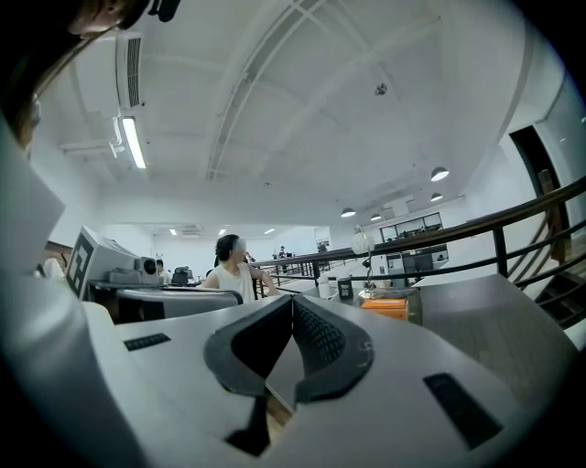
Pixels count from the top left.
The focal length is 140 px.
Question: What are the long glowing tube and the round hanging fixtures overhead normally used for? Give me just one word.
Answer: Lighting

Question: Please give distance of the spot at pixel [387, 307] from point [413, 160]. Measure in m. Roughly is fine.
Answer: Best guess: 5.1 m.

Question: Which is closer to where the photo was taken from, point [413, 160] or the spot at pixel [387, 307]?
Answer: That's the spot at pixel [387, 307].

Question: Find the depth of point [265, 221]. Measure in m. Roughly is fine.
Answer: 4.4 m.

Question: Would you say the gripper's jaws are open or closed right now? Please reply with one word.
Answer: Closed

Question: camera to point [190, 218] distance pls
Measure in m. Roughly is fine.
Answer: Its depth is about 3.4 m.

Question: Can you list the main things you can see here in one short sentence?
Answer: I can see a gripper, a person in a white sleeveless top, a dark railing, an orange object on a table, and ceiling lights.

